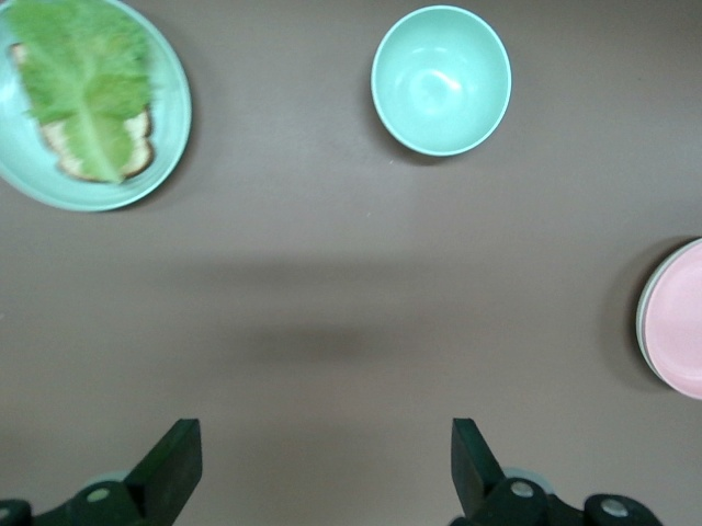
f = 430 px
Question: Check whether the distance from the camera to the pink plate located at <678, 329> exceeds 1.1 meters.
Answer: no

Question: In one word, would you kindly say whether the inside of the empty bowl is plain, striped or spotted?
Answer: Plain

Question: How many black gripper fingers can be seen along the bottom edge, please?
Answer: There are two black gripper fingers.

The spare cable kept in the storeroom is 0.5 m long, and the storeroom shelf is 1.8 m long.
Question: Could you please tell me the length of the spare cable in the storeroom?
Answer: 0.5 m

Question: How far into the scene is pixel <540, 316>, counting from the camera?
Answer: about 0.51 meters

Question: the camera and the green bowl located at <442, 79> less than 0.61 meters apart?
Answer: yes

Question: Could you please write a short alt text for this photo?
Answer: A leaf of lettuce on bread sits on a plate near an empty bowl, with gripper fingers at the bottom edge.

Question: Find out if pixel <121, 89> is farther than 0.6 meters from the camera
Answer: no

